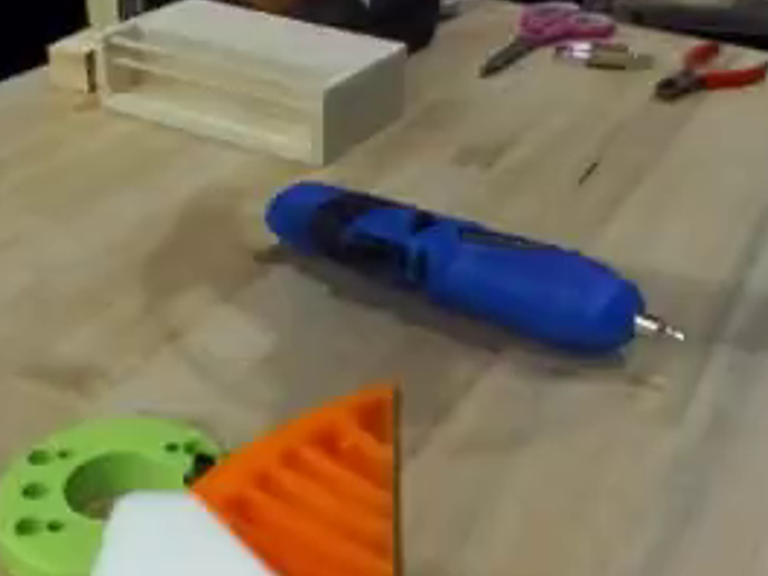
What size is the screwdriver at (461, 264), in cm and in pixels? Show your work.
Real size ≈ 22.6 cm
Edge pixels: (271, 201), (682, 338)
Size in the image = √((682 - 271)² + (338 - 201)²) = 433 px
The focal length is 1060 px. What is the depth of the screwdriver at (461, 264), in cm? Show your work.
Distance from the camera = focal length · real size / size in the image = 1060 · 22.6 / 433 = 55.3 cm
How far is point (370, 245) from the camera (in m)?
0.54
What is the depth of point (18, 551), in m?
0.36
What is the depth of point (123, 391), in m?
0.47
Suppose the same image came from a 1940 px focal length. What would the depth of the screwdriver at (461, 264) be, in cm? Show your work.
Distance from the camera = focal length · real size / size in the image = 1940 · 22.6 / 433 = 101.3 cm
